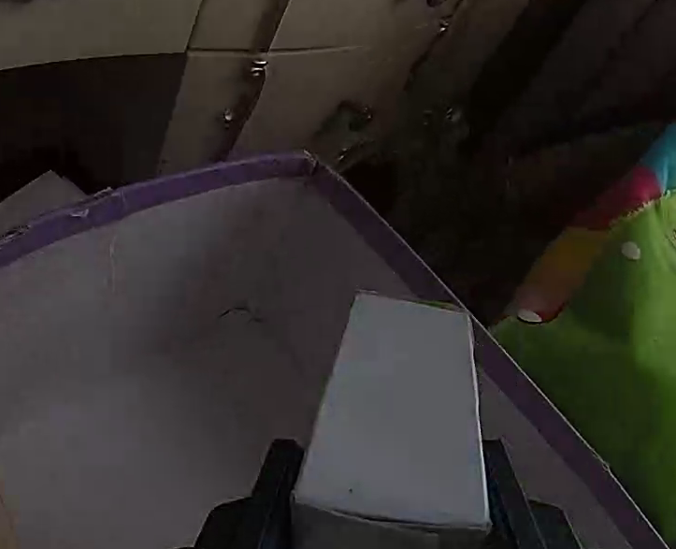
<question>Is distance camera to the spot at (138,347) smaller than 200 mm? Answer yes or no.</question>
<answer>no</answer>
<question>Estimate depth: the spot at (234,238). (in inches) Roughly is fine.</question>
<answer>about 10 in</answer>
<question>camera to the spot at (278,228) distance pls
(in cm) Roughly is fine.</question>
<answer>about 26 cm</answer>
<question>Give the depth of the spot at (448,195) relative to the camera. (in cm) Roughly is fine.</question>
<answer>about 62 cm</answer>
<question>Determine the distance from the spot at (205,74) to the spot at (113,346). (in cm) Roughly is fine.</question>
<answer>about 14 cm</answer>
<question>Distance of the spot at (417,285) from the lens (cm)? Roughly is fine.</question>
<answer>about 23 cm</answer>
